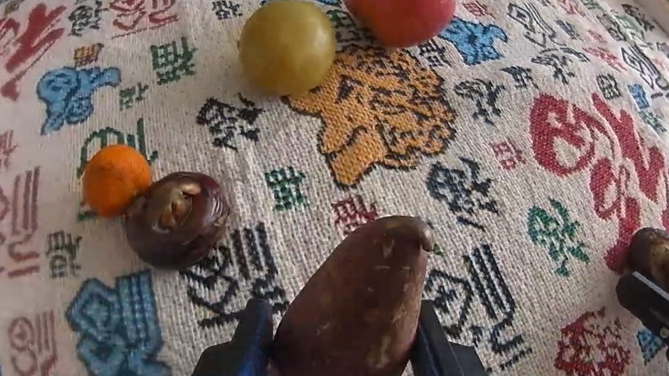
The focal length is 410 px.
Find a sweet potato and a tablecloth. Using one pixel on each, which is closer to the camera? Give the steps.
Sweet potato: pixel (352, 321), depth ≈ 9.7 cm
Tablecloth: pixel (475, 166), depth ≈ 20.3 cm
Depths: 9.7 < 20.3
Answer: sweet potato
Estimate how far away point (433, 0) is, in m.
0.198
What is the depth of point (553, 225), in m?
0.191
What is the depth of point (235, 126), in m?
0.199
